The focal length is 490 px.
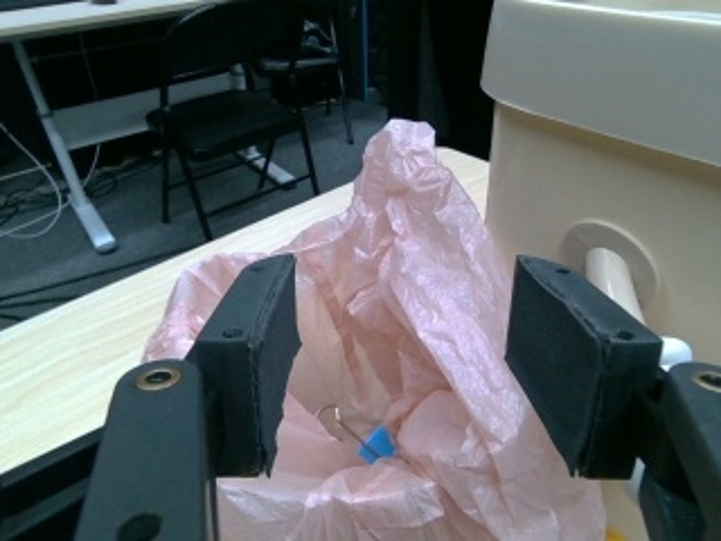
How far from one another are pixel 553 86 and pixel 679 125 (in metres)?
0.041

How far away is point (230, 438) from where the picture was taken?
8.0 centimetres

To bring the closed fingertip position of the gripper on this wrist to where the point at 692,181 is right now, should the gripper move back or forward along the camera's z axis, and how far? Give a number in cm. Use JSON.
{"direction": "forward", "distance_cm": 2.9}

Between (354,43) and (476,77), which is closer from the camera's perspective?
(476,77)

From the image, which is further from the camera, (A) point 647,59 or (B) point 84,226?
(B) point 84,226

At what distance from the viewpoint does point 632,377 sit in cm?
7.5

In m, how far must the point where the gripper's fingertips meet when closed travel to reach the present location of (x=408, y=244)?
0.127

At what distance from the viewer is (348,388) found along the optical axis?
0.366m

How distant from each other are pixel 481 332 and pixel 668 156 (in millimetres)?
86

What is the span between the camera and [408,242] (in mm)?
239

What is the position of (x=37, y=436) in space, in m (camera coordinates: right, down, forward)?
(-0.254, 0.130, 0.382)

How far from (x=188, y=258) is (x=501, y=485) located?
0.489m

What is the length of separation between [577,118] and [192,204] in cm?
197.4

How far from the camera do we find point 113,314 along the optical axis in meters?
0.497

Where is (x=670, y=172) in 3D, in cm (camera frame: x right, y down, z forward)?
(9.3, -3.0, 14.6)

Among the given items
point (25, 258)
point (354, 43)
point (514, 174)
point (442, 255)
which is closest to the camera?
point (514, 174)

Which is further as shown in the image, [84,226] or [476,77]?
[84,226]

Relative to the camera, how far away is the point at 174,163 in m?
2.188

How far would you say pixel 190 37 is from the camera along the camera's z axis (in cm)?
122.3

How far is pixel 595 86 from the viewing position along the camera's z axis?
149mm

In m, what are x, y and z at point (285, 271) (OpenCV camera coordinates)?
(-0.016, 0.000, 0.106)

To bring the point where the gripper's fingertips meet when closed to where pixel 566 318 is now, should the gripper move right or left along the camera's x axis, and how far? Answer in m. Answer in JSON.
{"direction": "right", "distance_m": 0.026}

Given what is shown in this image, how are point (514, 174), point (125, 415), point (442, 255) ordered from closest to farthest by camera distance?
1. point (125, 415)
2. point (514, 174)
3. point (442, 255)

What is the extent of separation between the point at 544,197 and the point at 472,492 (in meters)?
0.110

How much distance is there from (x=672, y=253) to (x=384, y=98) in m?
2.827

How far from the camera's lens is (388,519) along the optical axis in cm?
17.8

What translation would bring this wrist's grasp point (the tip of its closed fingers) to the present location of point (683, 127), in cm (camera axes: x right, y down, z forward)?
(8.1, -4.8, 2.3)
